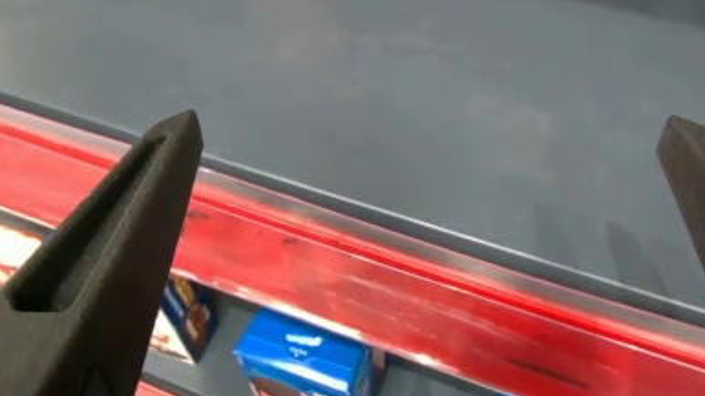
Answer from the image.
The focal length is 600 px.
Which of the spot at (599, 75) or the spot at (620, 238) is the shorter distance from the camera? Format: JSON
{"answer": "spot at (620, 238)"}
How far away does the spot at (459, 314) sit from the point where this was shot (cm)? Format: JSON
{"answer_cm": 17.9}
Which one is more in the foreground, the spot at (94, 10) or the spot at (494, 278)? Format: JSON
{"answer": "spot at (494, 278)"}
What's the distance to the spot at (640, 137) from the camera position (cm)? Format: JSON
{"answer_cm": 19.4}
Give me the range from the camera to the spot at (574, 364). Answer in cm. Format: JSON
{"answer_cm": 17.2}
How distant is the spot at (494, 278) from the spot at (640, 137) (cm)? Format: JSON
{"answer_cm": 7.4}
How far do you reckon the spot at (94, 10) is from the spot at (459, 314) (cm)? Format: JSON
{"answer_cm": 18.7}
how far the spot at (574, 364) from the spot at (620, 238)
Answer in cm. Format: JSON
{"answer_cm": 3.9}
